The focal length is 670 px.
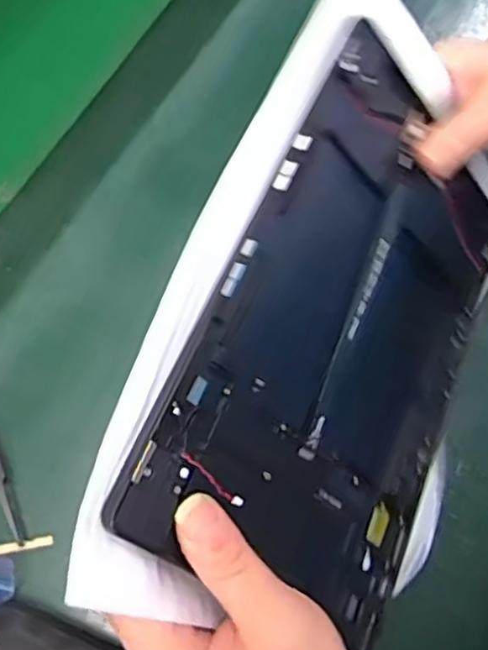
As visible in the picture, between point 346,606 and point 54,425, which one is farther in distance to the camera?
point 54,425

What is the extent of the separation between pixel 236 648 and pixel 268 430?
0.075 metres

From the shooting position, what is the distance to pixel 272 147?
0.931 ft

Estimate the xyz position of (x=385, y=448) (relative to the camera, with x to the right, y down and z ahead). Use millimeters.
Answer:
(65, 56, 315)

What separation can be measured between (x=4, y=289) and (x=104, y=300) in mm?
59

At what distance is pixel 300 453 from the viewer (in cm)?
27.1

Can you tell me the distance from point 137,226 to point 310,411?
0.181 meters

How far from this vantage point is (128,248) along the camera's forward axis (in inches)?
15.65

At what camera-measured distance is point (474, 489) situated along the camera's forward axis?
0.375 meters

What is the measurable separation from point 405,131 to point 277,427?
15.8cm

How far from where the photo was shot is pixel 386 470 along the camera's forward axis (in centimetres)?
31.4

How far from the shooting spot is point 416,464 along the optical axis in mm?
330

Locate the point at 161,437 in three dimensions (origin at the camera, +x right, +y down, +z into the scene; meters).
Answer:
(-0.028, 0.037, 0.225)

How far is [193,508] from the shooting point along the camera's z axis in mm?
227

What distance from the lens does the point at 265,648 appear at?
0.743ft

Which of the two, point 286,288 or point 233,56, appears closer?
point 286,288

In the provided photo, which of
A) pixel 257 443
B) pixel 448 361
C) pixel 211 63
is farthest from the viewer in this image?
pixel 211 63

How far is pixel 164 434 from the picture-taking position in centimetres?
22.6

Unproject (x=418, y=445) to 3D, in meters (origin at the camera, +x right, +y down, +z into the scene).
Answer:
(0.084, 0.058, 0.332)

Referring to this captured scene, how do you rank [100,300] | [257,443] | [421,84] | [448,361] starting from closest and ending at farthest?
[257,443] → [421,84] → [448,361] → [100,300]

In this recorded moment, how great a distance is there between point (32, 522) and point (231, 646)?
164 mm

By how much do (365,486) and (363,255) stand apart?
0.336ft
